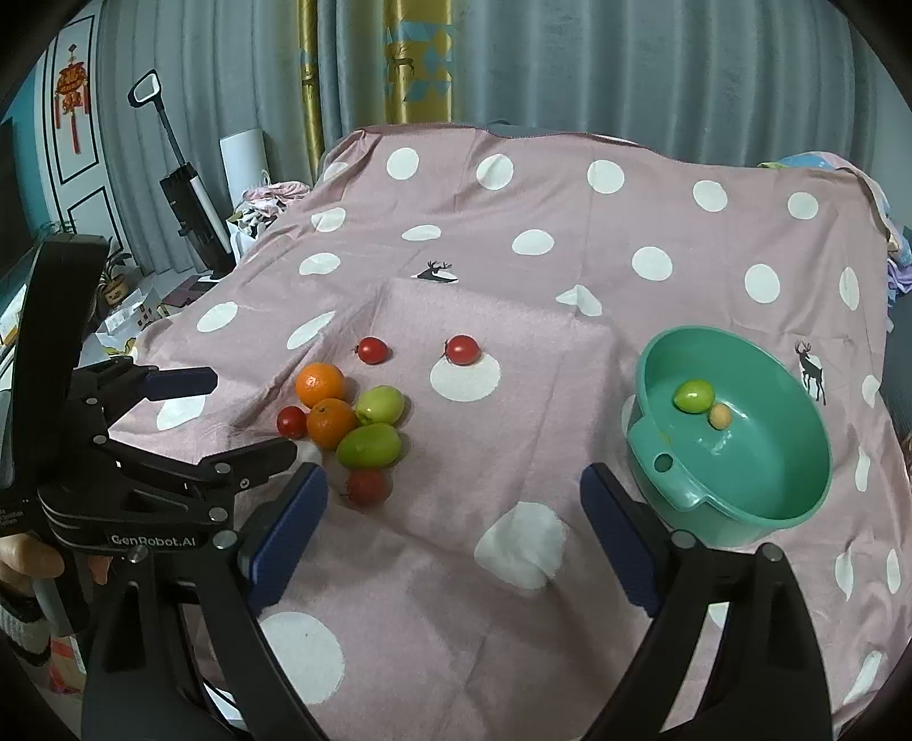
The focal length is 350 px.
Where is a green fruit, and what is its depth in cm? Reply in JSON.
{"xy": [371, 446], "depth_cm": 25.0}
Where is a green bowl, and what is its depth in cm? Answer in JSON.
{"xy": [736, 484], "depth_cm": 23.0}
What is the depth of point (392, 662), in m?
0.15
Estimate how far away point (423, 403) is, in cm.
32.0
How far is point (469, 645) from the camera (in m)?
0.16
